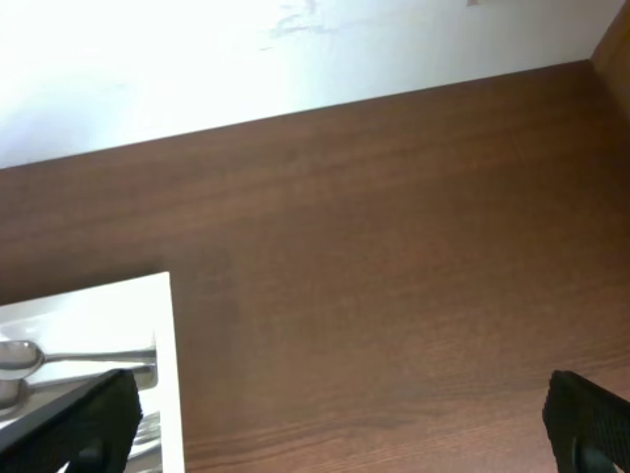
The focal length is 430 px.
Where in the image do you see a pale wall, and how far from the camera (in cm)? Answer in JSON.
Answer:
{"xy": [250, 53], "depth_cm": 49.7}

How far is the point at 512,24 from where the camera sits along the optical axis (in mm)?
529

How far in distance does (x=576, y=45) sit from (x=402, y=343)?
498 mm

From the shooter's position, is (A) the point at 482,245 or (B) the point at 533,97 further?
(B) the point at 533,97

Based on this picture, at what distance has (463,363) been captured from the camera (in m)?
0.444

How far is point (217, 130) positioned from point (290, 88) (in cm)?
11.9

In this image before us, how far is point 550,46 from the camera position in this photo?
0.579 meters

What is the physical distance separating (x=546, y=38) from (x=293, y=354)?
0.535 m

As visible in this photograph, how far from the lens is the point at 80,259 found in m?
0.523

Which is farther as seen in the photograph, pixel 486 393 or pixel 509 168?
pixel 509 168

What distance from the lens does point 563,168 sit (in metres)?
0.538

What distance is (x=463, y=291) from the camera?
0.478 metres

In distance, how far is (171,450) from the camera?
1.259 feet

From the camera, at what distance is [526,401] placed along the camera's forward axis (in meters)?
0.424

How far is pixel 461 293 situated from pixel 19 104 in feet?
1.800

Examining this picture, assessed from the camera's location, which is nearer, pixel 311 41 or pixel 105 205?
pixel 311 41

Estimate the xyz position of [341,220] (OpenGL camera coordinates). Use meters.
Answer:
(0.034, 0.020, -0.525)

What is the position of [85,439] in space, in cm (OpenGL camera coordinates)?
(-4.1, -3.7, -7.9)
